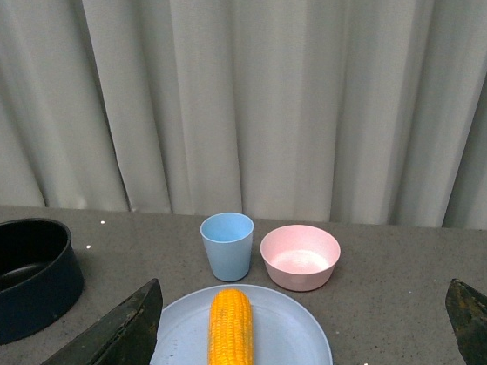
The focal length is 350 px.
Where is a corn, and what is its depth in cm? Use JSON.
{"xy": [230, 335], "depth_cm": 37.9}
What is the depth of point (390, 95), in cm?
54.6
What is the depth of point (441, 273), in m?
0.539
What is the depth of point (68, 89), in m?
0.571
